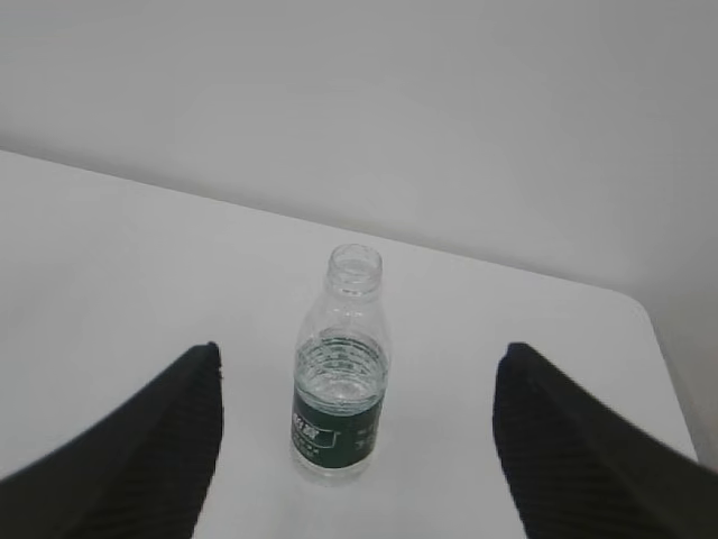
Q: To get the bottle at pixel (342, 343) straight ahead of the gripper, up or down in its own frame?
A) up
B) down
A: B)
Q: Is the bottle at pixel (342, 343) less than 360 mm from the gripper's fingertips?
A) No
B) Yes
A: B)
